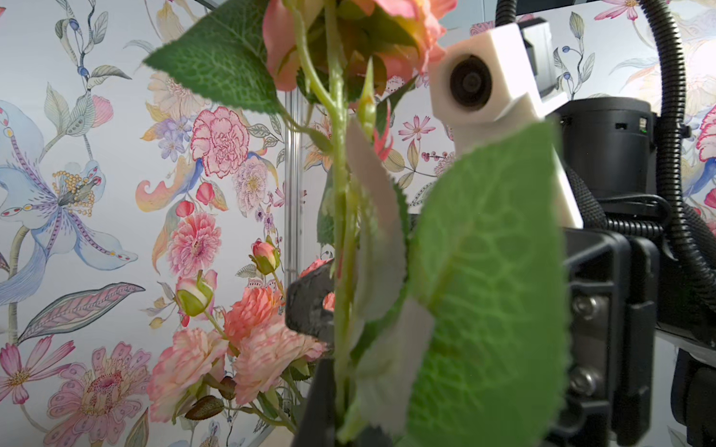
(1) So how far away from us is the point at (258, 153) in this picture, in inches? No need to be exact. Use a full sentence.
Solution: The depth of the point at (258, 153) is 31in.
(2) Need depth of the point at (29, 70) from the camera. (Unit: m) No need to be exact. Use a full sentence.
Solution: Along the camera's viewing axis, the point at (29, 70) is 0.38m out.
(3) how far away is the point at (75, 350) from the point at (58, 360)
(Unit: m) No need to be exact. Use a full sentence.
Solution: The segment joining the point at (58, 360) and the point at (75, 350) has a length of 0.02m.
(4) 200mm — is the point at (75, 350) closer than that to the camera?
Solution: No.
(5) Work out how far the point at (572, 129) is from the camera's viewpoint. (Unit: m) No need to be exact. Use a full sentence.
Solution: Relative to the camera, the point at (572, 129) sits at a depth of 0.18m.
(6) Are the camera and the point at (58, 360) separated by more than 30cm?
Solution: Yes.
